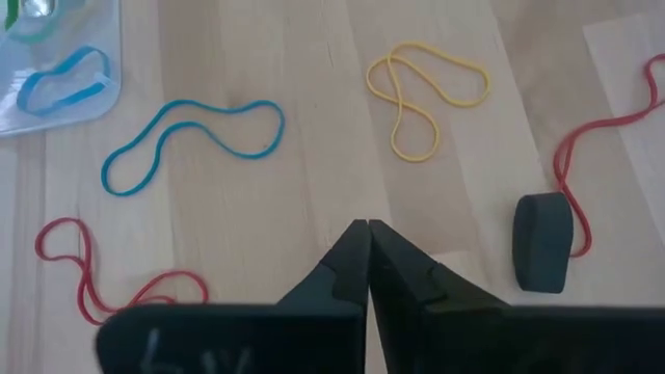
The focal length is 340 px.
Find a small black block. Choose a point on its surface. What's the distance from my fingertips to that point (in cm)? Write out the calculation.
Where the fingertips would meet: at (364, 245), depth ≈ 10.9 cm
Small black block: at (543, 214), depth ≈ 17.0 cm
Forward = object depth − fingertip depth = 17.0 − 10.9 = 6.1 cm
Right of the fingertips ≈ 9.7 cm
Down from the fingertips ≈ -0.5 cm
Straight-line distance = √(forward² + right² + down²) = √(6.1² + 9.7² + (-0.5)²) = 11.5 cm
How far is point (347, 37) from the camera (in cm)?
23.1
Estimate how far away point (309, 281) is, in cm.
6.8
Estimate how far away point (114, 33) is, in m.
0.253
